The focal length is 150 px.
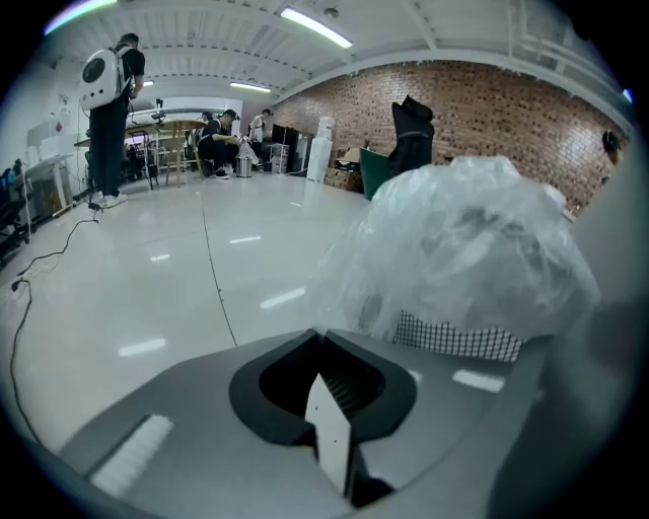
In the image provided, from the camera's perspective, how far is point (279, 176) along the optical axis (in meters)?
2.68

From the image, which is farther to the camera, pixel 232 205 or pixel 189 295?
pixel 232 205

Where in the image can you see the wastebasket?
(456,338)

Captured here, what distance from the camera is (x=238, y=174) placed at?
2.05m

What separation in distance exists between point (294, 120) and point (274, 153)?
115.1 cm

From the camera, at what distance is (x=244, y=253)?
17.55 inches

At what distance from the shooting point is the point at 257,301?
1.017 feet

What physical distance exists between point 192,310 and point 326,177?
9.359 ft

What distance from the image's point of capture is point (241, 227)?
592 millimetres

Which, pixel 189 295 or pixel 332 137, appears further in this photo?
pixel 332 137

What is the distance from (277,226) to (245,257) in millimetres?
271

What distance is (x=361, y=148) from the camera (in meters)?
1.69

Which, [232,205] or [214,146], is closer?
[232,205]

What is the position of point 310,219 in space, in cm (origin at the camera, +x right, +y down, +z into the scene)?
(-4.7, -20.6, 80.8)

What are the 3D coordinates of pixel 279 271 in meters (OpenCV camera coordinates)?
(-0.109, 0.037, 0.407)

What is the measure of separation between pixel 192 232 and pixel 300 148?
11.506 feet

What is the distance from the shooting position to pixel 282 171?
11.919 ft

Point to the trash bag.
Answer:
(466, 244)

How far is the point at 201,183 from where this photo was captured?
1410mm
